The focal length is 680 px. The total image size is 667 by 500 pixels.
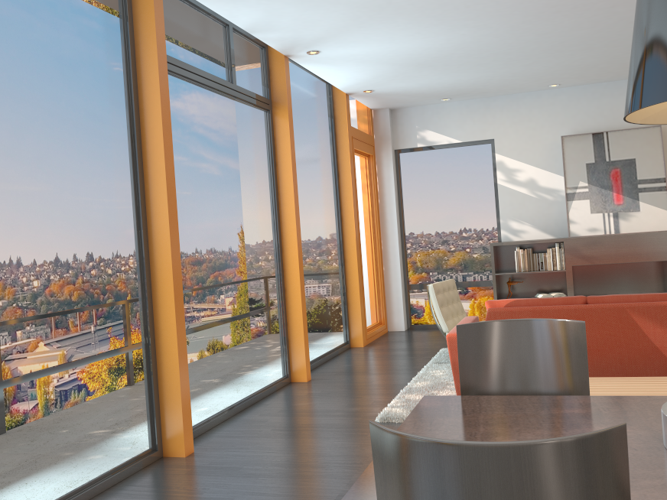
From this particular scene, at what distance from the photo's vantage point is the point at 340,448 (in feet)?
14.3

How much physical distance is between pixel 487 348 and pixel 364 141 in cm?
663

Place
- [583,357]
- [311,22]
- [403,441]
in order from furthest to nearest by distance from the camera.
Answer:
[311,22] → [583,357] → [403,441]

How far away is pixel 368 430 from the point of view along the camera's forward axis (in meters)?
4.73

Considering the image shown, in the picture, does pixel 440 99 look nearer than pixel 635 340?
No

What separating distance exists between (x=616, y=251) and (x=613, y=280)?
1.17 ft

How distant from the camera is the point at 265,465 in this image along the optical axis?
13.6 ft

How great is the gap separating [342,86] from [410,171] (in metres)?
2.13

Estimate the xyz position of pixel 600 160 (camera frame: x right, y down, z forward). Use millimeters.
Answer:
(3413, -1151, 8587)

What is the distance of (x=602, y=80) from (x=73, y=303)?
287 inches

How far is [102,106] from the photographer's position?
13.6 ft

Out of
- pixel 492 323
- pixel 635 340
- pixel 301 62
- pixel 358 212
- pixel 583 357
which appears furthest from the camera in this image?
pixel 358 212

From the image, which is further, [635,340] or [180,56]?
[180,56]

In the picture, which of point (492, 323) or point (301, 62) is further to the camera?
point (301, 62)

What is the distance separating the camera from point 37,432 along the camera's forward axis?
3.50 meters

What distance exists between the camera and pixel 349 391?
6.00m

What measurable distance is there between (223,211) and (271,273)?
3.42ft

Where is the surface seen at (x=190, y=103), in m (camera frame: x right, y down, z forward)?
(-1.09, -1.11, 5.14)

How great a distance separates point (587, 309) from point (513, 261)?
477 cm

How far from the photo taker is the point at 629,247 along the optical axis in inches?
318

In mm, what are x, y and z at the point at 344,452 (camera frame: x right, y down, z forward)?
(70, 1269, 4264)

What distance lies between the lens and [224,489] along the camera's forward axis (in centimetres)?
378

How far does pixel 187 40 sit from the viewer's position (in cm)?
516
